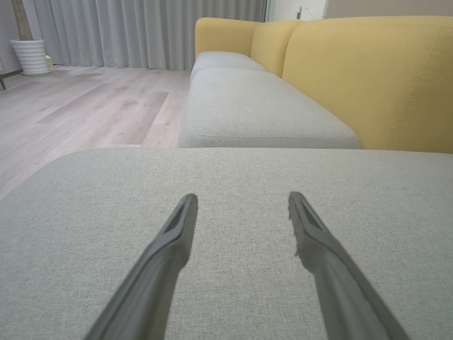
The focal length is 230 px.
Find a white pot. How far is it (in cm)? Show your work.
Pixel: (28, 48)
Edge pixels: (18, 59), (45, 53)
Span in pixels = √((45 - 18)² + (59 - 53)²) = 28 px
Real span ≈ 28.4 cm
Depth = focal length × real span / span in pixels = 230 × 28.4 / 28 = 233.3 cm
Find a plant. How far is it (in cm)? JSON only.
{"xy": [20, 27], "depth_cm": 235.6}
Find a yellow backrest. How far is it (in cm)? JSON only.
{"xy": [402, 73], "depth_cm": 61.6}
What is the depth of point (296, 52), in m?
1.331
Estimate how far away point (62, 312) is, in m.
0.191
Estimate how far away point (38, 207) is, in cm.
29.8
